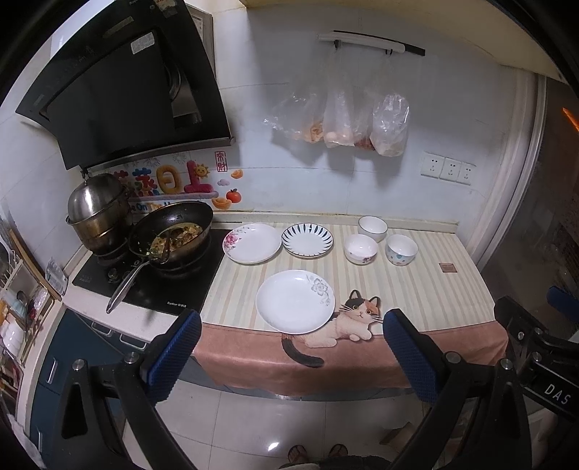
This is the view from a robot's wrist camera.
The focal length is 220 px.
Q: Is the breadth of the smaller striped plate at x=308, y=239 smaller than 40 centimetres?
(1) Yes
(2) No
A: 1
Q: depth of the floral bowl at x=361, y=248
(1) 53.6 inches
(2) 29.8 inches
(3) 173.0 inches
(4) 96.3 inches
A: 2
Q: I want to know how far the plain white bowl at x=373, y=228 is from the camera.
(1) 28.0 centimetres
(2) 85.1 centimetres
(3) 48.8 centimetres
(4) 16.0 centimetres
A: 2
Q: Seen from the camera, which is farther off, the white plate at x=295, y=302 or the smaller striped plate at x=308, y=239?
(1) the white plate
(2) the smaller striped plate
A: 2
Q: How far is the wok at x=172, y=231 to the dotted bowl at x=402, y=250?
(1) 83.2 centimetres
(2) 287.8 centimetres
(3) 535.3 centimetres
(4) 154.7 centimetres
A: 1
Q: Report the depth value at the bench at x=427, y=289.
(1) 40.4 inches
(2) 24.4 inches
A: 2
